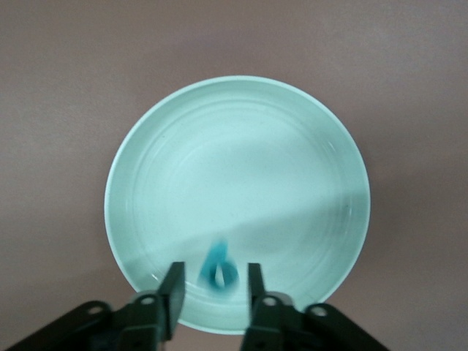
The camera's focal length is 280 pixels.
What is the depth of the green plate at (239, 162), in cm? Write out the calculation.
Physical size ≈ 19.6 cm
Edges: (112, 250), (359, 152)
Size in the image = √((359 - 112)² + (250 - 152)²) = 266 px
Depth = focal length · physical size / size in the image = 280 · 19.6 / 266 = 20.6 cm
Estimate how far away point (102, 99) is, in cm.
21.6
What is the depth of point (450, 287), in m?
0.26
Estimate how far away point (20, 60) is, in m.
0.21
